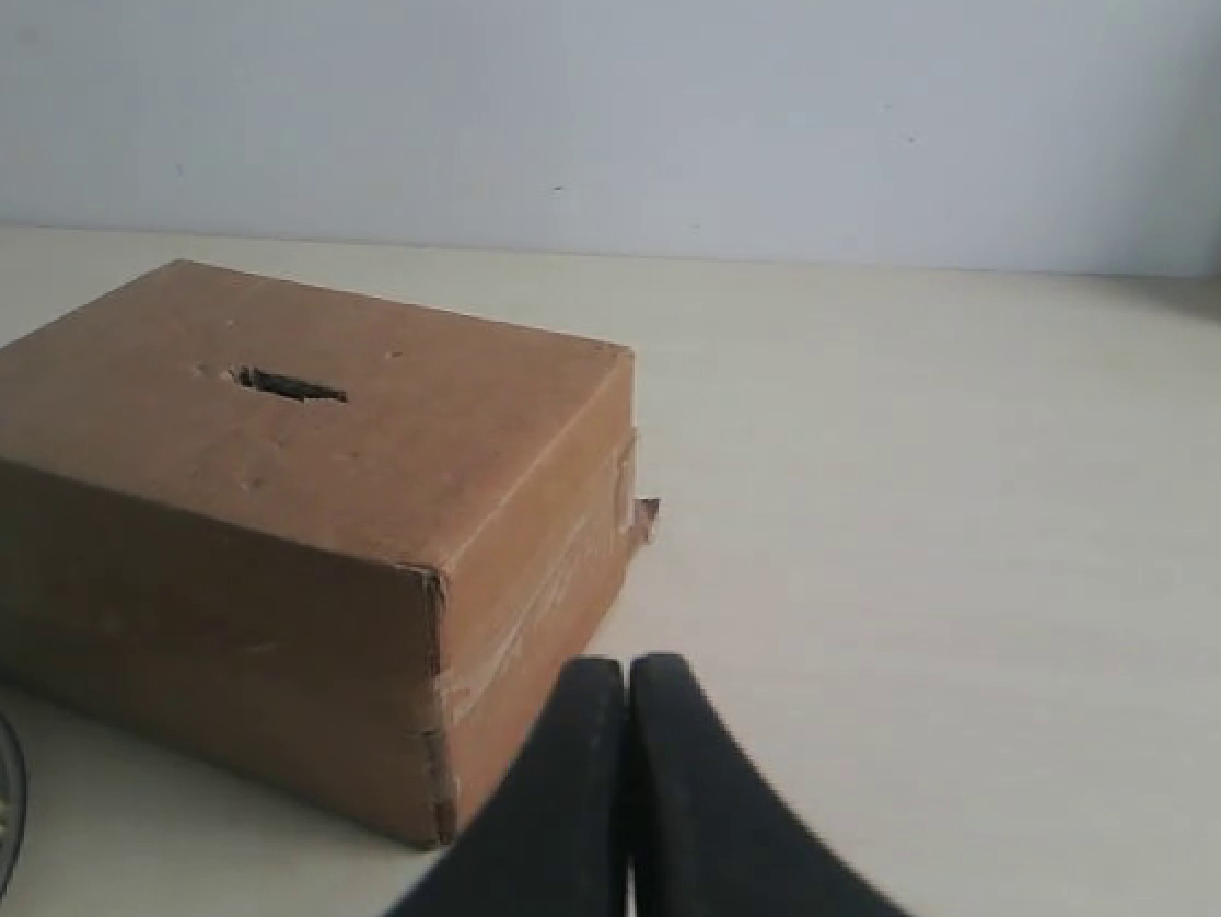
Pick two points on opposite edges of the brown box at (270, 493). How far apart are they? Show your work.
True span ≈ 16.8 cm
Opposite edges: (218, 762), (311, 288)
Span in pixels = sqrt((311 - 218)^2 + (762 - 288)^2) = 483 px
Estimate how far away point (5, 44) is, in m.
0.683
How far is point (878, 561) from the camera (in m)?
0.440
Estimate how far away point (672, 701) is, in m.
0.103
